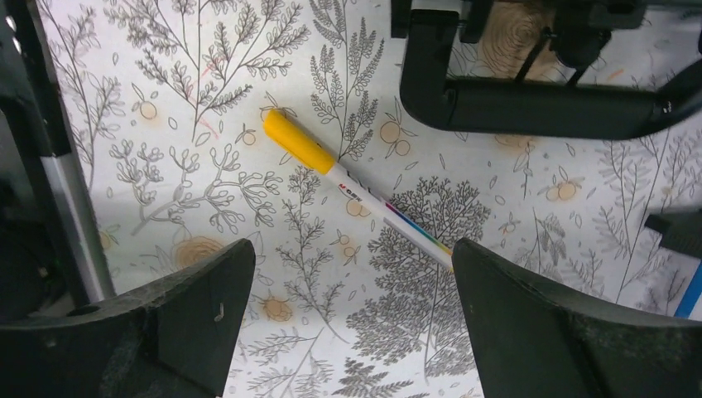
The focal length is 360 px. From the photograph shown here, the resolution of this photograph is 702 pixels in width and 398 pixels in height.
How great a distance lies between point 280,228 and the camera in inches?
8.51

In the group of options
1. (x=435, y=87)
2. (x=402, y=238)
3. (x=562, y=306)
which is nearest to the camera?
(x=562, y=306)

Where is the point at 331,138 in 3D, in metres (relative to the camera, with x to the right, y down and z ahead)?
(-0.012, -0.035, 0.193)

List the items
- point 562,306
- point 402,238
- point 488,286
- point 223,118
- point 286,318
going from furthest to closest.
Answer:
point 286,318, point 402,238, point 223,118, point 488,286, point 562,306

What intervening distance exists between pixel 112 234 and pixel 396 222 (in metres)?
0.18

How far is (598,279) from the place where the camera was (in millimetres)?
225

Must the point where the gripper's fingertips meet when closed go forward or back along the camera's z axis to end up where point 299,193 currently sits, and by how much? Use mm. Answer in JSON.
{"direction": "forward", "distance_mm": 57}

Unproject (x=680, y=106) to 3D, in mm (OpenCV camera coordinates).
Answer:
(145, -43, 157)

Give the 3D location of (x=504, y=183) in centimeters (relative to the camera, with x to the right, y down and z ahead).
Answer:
(8.5, -1.1, 20.1)

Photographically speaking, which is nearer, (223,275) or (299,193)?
(223,275)

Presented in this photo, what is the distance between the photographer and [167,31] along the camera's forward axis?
0.17m

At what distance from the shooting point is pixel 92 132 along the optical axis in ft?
0.64

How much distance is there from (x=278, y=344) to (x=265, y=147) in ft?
0.47

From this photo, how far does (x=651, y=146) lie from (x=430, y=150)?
0.390 feet

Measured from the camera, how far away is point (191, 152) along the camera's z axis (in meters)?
0.20

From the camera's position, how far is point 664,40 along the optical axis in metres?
0.17

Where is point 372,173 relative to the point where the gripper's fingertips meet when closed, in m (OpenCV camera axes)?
(0.011, -0.035, 0.052)

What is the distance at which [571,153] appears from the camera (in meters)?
0.19

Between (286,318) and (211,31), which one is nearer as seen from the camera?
(211,31)

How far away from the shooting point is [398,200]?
0.21 m

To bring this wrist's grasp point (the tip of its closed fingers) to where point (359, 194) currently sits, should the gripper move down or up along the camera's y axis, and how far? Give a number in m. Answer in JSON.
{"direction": "up", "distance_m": 0.023}

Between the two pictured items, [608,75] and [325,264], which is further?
[325,264]

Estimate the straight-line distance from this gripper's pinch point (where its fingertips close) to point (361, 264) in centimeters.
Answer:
7.8

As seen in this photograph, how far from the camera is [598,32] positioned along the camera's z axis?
13.2cm

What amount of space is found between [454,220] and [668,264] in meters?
0.14

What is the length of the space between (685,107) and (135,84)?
263 mm
